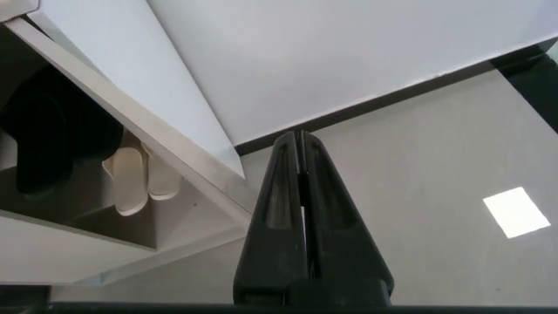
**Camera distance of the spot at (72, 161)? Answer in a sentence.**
The camera sees the spot at (72, 161) at a depth of 44.9 centimetres.

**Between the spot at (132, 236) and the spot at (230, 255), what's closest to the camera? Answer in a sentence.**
Depth-wise, of the spot at (132, 236) and the spot at (230, 255), the nearer is the spot at (132, 236).

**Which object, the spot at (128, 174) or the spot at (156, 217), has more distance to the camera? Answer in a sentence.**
Between the spot at (128, 174) and the spot at (156, 217), the object deeper in the scene is the spot at (156, 217).

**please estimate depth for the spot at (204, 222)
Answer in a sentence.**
Along the camera's viewing axis, the spot at (204, 222) is 90.1 centimetres out.

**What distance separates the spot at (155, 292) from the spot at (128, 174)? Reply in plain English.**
Straight-line distance, the spot at (155, 292) to the spot at (128, 174): 50.2 centimetres.

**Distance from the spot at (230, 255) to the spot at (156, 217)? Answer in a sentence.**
In the real scene, the spot at (156, 217) and the spot at (230, 255) are separated by 27.4 centimetres, point to point.

